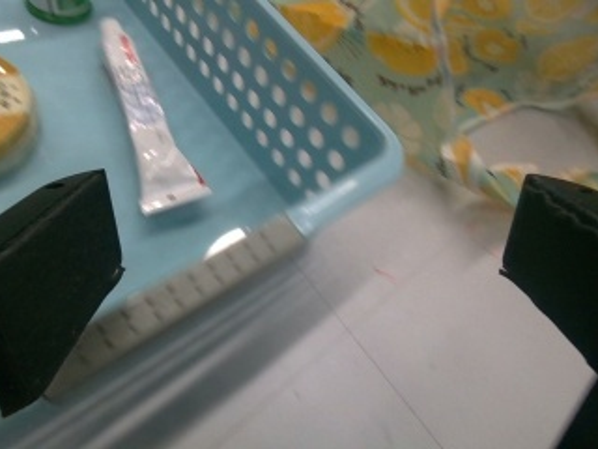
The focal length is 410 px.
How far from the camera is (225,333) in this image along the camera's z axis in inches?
7.47

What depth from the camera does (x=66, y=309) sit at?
0.070m

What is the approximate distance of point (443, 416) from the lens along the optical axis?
20.2cm

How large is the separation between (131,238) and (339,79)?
4.84 inches

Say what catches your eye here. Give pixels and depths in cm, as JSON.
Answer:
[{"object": "tube", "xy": [144, 120], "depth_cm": 21.1}]

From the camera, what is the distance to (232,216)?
0.713ft

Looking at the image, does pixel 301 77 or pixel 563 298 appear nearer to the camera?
pixel 563 298

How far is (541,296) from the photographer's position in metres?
0.083

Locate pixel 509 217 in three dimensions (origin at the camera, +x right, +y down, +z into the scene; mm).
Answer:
(146, -5, 287)

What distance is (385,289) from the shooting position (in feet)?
0.748

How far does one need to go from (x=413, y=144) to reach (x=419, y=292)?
9.2 centimetres

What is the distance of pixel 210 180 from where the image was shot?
0.736ft

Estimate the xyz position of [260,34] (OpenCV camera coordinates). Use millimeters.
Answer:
(-18, -90, 191)

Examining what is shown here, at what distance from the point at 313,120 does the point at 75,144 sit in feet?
0.420

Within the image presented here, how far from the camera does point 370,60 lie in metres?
0.232

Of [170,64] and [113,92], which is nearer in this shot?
[113,92]

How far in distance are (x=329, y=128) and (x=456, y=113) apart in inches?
7.31

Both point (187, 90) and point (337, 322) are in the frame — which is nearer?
point (337, 322)
